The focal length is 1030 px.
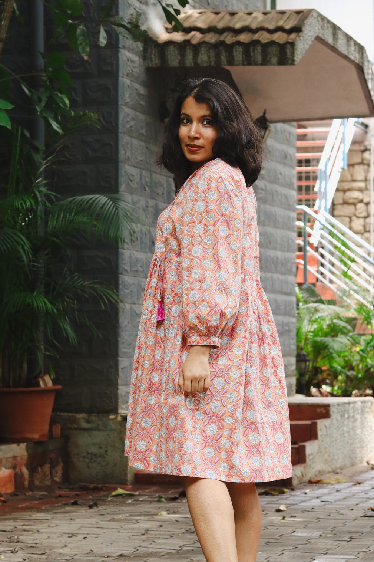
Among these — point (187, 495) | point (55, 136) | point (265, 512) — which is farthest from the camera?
point (55, 136)

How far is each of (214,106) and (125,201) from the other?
3634 mm

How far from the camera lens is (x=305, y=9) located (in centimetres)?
747

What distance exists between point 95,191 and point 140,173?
438 mm

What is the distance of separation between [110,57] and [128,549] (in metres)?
3.84

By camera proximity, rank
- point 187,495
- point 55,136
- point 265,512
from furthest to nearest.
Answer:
point 55,136 > point 265,512 > point 187,495

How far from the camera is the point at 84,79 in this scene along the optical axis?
25.2ft

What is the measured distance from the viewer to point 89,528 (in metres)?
5.80

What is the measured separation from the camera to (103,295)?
7305 millimetres

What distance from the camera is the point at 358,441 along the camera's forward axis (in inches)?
358

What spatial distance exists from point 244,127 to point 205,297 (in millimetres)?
710

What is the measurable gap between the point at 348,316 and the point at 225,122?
33.1 ft

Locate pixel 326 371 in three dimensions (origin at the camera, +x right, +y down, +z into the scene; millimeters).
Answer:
(1564, 1016, 11525)

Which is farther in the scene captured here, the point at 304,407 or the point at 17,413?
the point at 304,407

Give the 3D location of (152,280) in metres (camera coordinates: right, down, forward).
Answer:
(-0.12, 0.00, 3.67)

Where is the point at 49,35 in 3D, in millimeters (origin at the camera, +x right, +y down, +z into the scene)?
(-1035, -1850, 7807)

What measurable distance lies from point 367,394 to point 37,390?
19.1 ft

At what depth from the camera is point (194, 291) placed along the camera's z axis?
345cm

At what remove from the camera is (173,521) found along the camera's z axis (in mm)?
6015

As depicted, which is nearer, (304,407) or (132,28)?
(132,28)

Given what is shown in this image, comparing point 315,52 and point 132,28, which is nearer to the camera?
point 132,28

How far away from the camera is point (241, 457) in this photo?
350 cm

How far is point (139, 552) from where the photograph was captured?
5.15m
